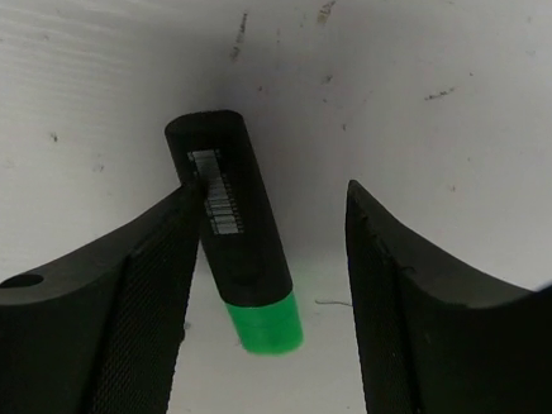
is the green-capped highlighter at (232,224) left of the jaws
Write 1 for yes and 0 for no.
1
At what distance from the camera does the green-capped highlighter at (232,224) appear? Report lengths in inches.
6.2 inches.
